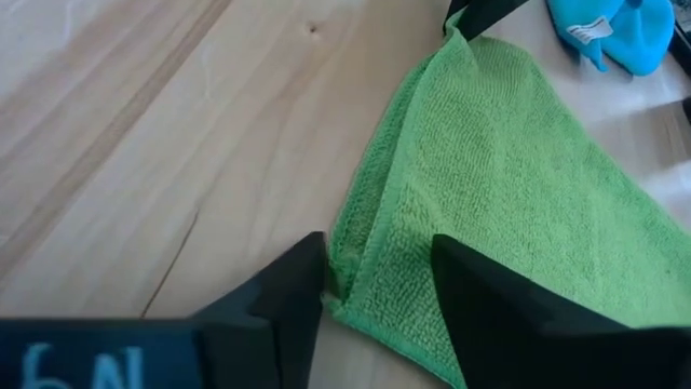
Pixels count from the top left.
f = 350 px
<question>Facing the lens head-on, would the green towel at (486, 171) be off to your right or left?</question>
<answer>left</answer>
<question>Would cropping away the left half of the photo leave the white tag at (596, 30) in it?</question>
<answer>yes</answer>
